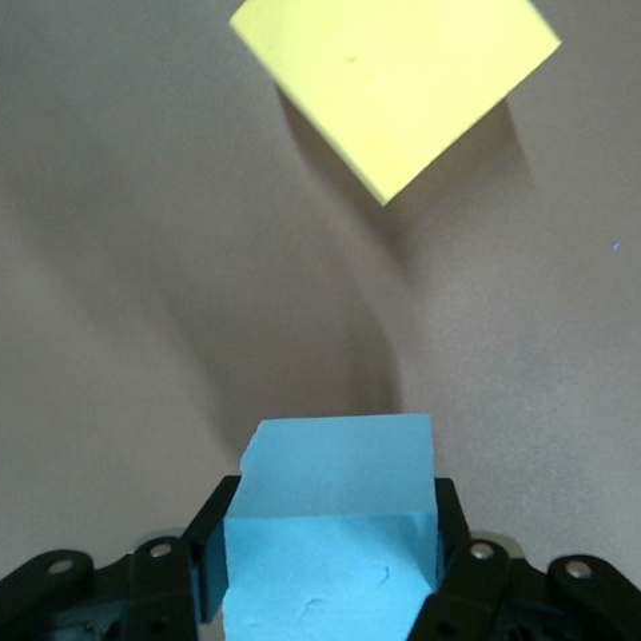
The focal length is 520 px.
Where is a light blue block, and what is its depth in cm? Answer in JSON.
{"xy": [330, 520], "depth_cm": 12.7}
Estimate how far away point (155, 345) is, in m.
0.213
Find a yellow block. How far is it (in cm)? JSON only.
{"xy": [393, 79], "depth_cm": 13.3}
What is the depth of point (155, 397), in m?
0.217
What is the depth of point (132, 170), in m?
0.198
